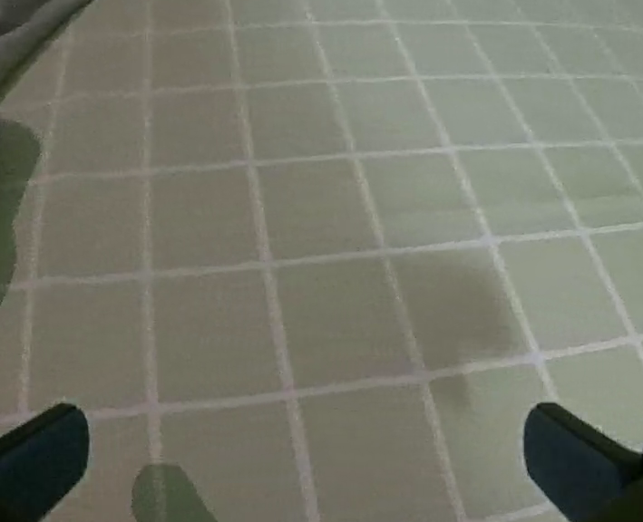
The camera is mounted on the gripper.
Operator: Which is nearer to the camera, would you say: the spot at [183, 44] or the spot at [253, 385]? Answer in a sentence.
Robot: Of the two, the spot at [183, 44] and the spot at [253, 385], the one nearest the camera is the spot at [253, 385].
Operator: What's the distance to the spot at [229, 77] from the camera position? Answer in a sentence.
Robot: The z-distance from the camera to the spot at [229, 77] is 27.5 cm.
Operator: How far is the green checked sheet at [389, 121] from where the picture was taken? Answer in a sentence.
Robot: Along the camera's viewing axis, the green checked sheet at [389, 121] is 26.5 cm out.
